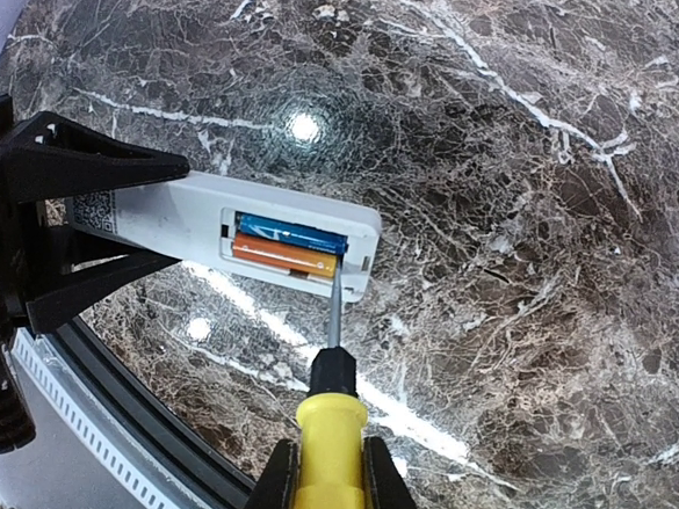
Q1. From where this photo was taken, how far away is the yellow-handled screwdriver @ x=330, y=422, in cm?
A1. 9.0 cm

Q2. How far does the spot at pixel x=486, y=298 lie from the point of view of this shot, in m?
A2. 0.229 m

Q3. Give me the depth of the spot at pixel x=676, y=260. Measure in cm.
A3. 19.4 cm

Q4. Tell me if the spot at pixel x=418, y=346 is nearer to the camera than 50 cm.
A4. Yes

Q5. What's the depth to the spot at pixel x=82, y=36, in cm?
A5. 32.3 cm

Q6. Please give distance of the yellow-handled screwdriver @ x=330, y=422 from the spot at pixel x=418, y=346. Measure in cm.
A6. 15.9 cm

